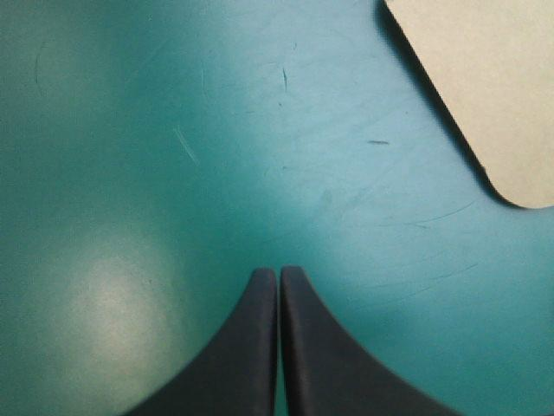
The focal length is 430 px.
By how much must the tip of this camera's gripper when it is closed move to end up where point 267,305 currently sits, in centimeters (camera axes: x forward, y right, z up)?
(-2.7, -0.3, 0.6)

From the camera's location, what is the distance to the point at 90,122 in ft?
0.635

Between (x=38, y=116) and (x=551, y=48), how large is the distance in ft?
0.750

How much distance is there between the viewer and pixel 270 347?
3.18 inches

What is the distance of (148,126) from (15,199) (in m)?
0.067

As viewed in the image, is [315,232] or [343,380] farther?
[315,232]

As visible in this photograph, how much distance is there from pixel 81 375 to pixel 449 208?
171mm

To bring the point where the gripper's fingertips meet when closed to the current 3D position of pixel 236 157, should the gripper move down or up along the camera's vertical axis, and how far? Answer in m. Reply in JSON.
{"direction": "up", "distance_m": 0.045}

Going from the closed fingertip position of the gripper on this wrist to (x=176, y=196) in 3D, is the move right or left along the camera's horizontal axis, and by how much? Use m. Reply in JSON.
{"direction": "left", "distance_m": 0.044}

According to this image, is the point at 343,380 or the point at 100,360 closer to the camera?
the point at 343,380

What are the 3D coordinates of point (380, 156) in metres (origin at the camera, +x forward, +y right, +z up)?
(0.187, 0.047, 0.013)

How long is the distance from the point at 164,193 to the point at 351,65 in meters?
0.100

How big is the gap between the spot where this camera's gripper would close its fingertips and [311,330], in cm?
3.7

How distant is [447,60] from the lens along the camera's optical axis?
189 millimetres

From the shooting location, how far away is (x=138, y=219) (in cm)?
18.8

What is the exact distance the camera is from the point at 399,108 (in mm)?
188

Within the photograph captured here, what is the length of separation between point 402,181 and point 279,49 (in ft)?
0.263

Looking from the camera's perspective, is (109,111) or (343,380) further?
(109,111)

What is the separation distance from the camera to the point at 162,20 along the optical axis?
0.197 meters

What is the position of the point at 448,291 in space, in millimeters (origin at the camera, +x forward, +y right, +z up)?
(180, 73, -44)

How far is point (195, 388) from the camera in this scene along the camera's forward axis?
0.065 m

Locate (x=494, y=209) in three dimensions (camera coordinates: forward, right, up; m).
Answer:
(0.183, 0.094, -0.010)

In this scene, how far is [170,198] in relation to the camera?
7.41 inches

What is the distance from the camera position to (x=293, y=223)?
0.607 ft

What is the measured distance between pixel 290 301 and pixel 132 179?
0.119 metres
